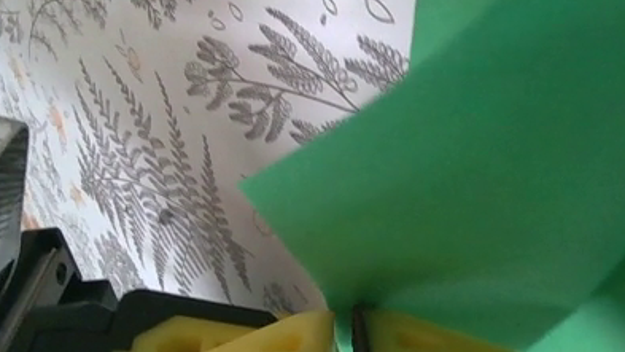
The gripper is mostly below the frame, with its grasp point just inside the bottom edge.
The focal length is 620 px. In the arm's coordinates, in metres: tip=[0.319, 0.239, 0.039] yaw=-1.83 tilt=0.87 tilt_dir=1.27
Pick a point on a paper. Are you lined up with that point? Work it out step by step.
Paper: pixel (574, 91)
Going straight down, the gripper lands at: (468, 257)
Offset right in the picture ≈ 0.023 m
Offset up in the picture ≈ 0.043 m
Picture right, in the arm's axes = (cos(yaw), sin(yaw)) = (cos(-1.83), sin(-1.83)) = (-0.256, -0.967)
Picture up, in the arm's axes = (-sin(yaw), cos(yaw)) = (0.967, -0.256)
Move = offset right × picture right + offset up × picture up = 0.023 × (-0.256, -0.967) + 0.043 × (0.967, -0.256) = (0.036, -0.033) m
New position = tip + move = (0.319, 0.239) + (0.036, -0.033) = (0.355, 0.206) m
Length of the move = √(0.036² + (-0.033)²) = 0.049 m
Lined up (within 0.02 m)? 0.049 ≥ 0.02, so no
